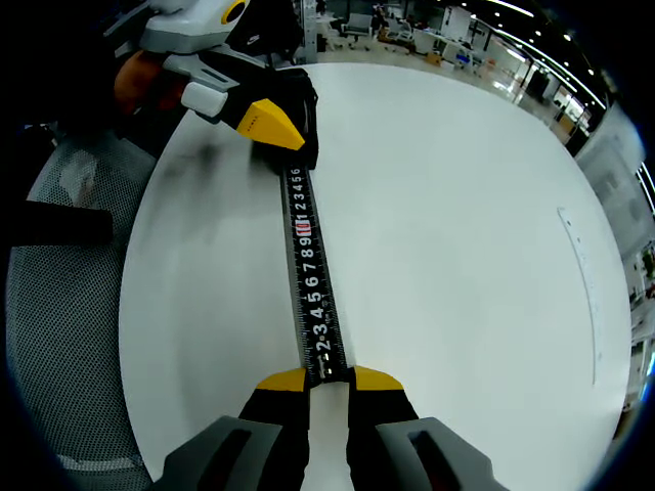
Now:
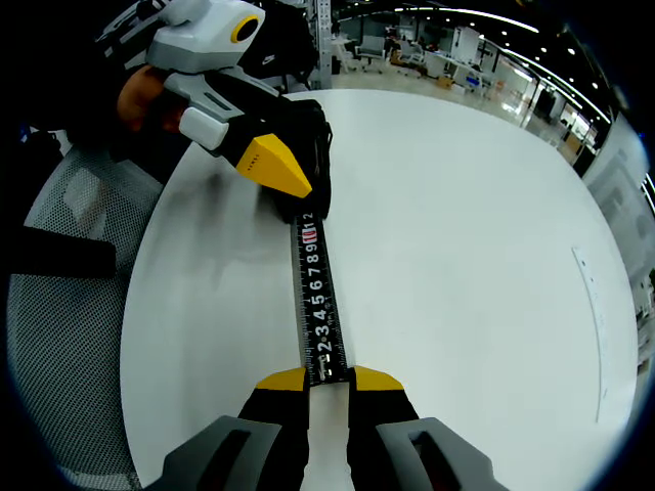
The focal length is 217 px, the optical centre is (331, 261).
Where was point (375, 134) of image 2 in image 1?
[360, 102]
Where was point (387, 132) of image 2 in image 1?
[372, 100]
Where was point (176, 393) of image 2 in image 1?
[175, 352]
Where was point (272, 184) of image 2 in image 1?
[269, 140]
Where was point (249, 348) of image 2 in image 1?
[245, 296]
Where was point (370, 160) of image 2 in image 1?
[356, 124]
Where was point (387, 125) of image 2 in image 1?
[372, 94]
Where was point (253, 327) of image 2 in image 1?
[249, 276]
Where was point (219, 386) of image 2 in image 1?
[217, 337]
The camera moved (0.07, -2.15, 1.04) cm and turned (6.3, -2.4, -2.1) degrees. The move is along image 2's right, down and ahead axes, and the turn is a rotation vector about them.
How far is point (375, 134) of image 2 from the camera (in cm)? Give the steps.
In image 1: (360, 102)
Lens distortion: too large to triangulate
Depth ≈ 24.9 cm
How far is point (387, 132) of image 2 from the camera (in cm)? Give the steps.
In image 1: (372, 100)
Lens distortion: too large to triangulate
Depth ≈ 25.3 cm
